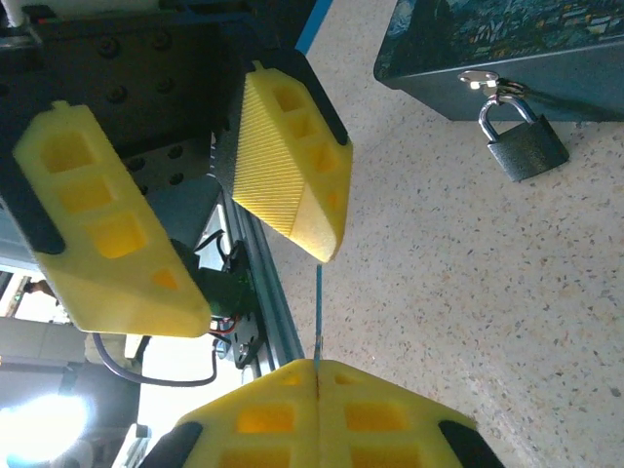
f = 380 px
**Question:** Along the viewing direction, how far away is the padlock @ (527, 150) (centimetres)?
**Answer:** About 20.6 cm.

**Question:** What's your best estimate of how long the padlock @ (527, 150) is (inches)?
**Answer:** About 2.0 in.

